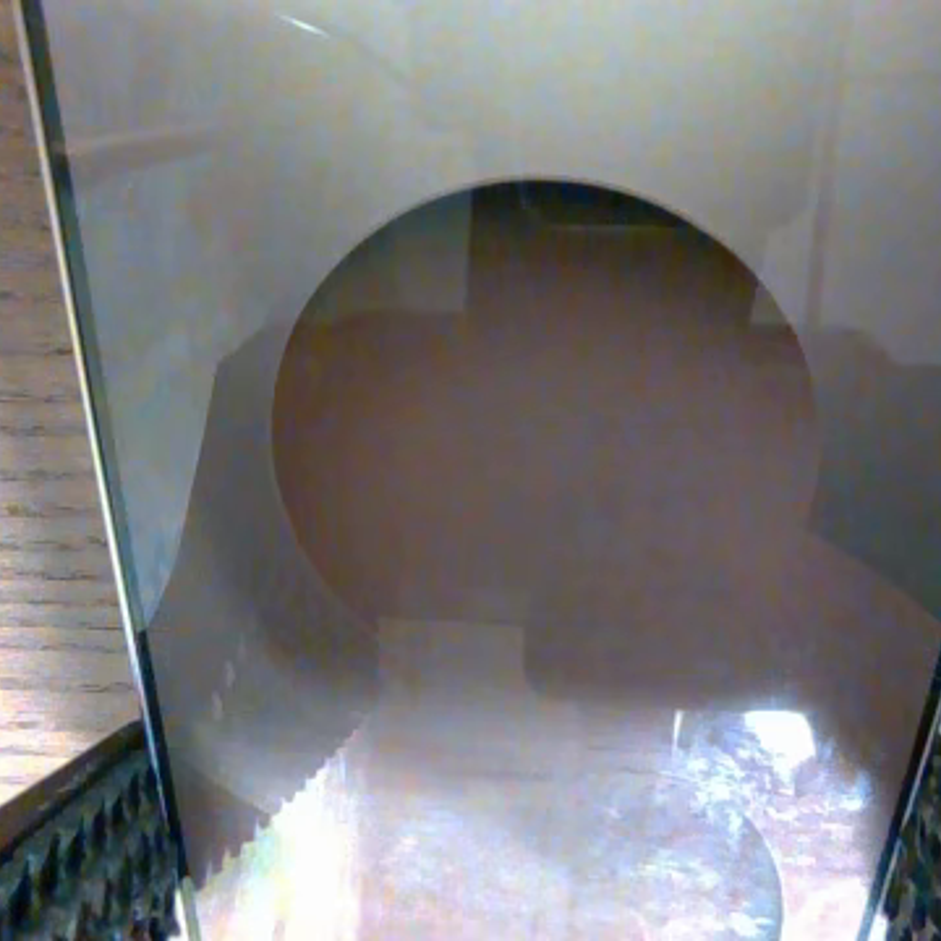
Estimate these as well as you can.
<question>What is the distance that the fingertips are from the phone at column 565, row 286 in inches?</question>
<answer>2.2</answer>
